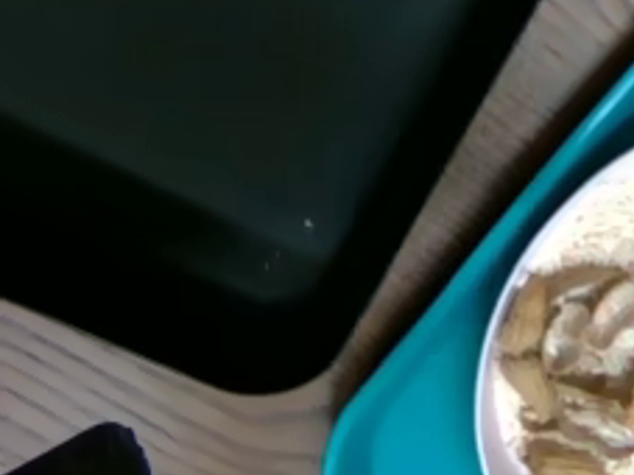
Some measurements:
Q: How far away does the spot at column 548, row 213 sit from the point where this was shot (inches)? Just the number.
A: 10.4
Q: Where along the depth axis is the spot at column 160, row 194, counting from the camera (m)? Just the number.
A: 0.279
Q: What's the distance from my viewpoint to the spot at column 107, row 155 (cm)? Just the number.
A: 27.6
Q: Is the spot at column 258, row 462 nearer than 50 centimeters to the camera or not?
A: yes
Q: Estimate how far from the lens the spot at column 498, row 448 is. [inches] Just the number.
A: 11.1
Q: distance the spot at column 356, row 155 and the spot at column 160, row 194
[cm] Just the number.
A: 5.7
